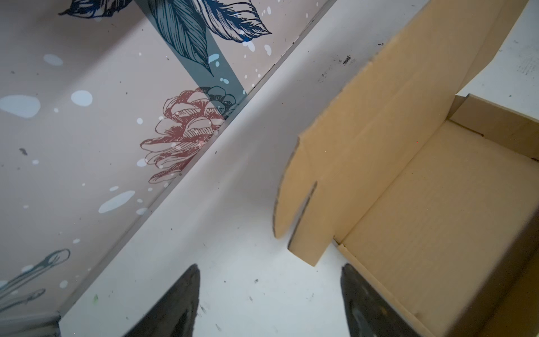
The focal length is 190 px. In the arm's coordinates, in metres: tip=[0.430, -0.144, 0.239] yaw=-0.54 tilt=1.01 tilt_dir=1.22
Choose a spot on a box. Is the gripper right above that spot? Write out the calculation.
Box: at (412, 166)
Spot straight below the gripper: (312, 276)
Gap right in the picture ≈ 0.176 m
Gap up in the picture ≈ 0.144 m
Picture right, in the arm's axes = (cos(yaw), sin(yaw)) = (cos(-0.54), sin(-0.54)) = (0.858, -0.514)
Picture up, in the arm's axes = (-sin(yaw), cos(yaw)) = (0.514, 0.858)
Move = gap right × picture right + gap up × picture up = 0.176 × (0.858, -0.514) + 0.144 × (0.514, 0.858) = (0.225, 0.033) m
Goal = tip + move = (0.430, -0.144) + (0.225, 0.033) = (0.655, -0.111) m
Length of the move = √(0.225² + 0.033²) = 0.227 m
Lined up (within 0.02 m)? 0.227 ≥ 0.02, so no
